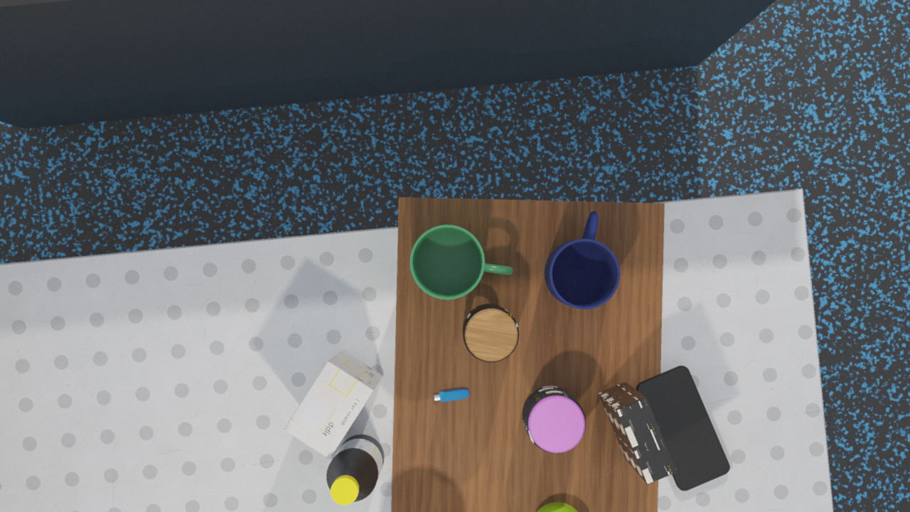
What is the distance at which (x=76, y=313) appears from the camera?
61.03 inches

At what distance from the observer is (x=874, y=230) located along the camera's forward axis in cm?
216.5

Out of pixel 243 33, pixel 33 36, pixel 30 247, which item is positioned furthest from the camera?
pixel 30 247

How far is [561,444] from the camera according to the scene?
1441 mm

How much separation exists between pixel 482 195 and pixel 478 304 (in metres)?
0.64

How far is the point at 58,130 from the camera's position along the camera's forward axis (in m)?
2.17

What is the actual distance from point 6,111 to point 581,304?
102.5 cm

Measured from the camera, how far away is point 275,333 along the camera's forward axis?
1549mm

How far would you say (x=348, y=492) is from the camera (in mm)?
1317

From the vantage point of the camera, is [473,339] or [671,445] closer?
[473,339]

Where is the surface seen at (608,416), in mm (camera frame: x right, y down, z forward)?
(195, 203, 1524)

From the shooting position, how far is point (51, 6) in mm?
1286

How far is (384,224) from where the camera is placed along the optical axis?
2167 millimetres

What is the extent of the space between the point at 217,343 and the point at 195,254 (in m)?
0.12

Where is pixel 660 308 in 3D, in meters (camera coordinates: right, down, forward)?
(0.265, 0.067, 1.545)

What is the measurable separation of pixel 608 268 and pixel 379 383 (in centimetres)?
32.9

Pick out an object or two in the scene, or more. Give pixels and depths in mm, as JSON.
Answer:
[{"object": "mug", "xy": [583, 270], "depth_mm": 1542}, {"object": "jar", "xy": [553, 419], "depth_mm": 1441}]

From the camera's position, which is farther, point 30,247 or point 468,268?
point 30,247
